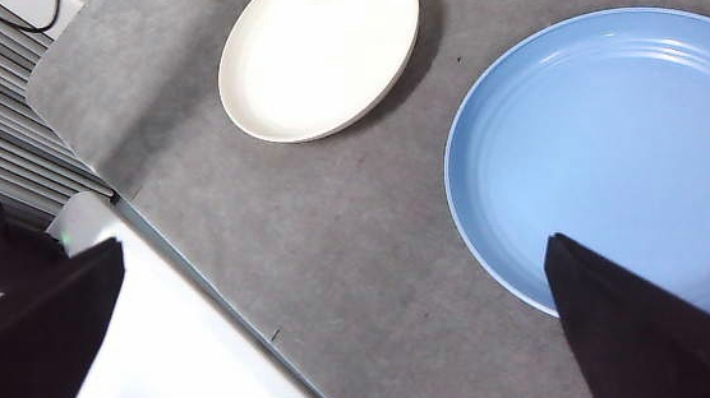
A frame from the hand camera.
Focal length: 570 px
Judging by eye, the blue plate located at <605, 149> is 354 mm from the camera.
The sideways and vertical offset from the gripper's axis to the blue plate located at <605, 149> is 165 mm right and 76 mm down.
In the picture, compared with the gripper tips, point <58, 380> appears lower.
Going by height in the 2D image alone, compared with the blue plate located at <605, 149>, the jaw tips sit lower.
